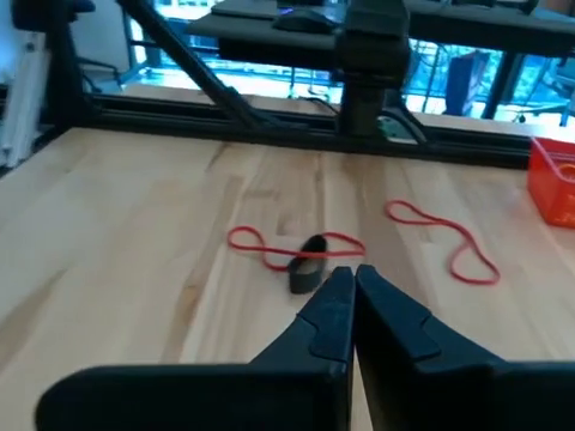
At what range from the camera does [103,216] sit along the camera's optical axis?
355 millimetres

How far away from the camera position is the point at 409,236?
353 millimetres

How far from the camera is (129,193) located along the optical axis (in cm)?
38.9

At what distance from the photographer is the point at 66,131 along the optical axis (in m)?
0.492

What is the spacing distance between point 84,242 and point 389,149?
0.351 m

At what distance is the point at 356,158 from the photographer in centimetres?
48.3

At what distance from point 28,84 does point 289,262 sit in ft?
1.163

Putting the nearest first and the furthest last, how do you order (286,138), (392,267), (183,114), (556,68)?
(392,267) → (286,138) → (183,114) → (556,68)

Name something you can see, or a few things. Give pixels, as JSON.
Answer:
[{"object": "black band", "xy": [307, 266]}]

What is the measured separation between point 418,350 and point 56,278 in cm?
29.8

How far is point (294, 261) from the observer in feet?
0.952

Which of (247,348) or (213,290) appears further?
(213,290)

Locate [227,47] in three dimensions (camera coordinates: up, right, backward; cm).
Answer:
(33.0, -11.7, -77.2)

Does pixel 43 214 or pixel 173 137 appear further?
pixel 173 137

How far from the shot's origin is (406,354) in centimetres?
5.9

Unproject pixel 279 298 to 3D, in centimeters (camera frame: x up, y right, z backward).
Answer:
(-6.0, -0.5, -28.4)

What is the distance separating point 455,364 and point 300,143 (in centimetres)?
45.1

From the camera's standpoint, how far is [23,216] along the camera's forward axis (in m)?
0.350
